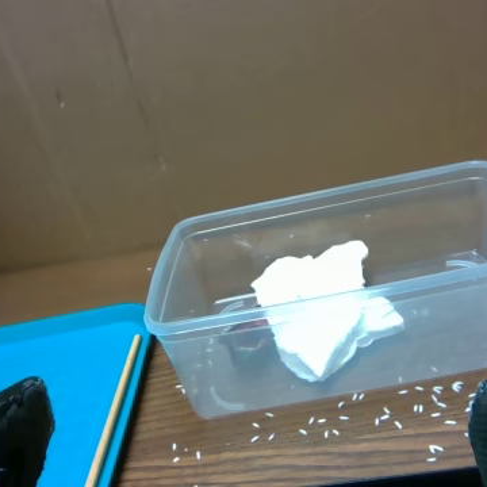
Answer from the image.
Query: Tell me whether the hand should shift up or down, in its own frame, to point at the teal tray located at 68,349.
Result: Down
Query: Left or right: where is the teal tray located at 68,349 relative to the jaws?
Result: Left
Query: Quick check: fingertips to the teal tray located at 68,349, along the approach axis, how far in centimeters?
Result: Roughly 29.3 cm
